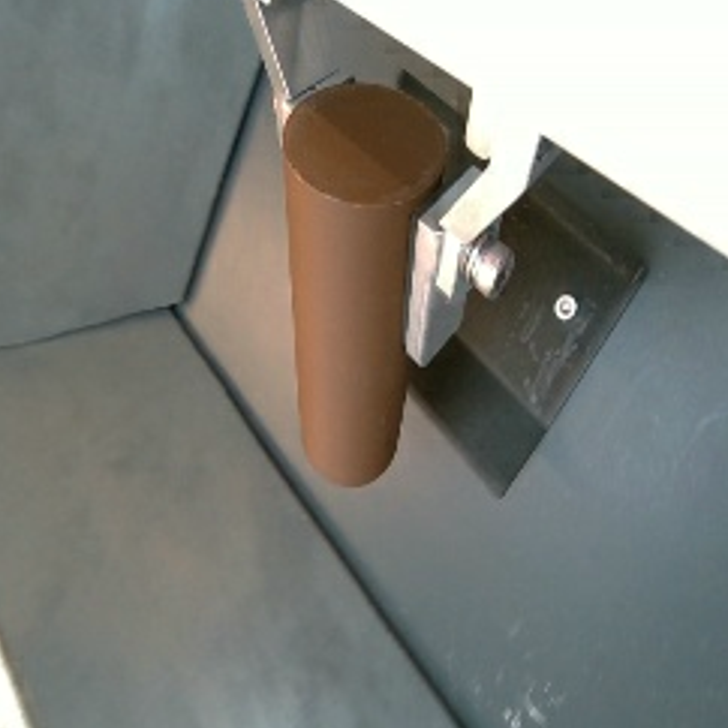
Check whether the spot at pixel [203, 687] lies at a greater depth than the spot at pixel [266, 404]. (yes/no)
=> no
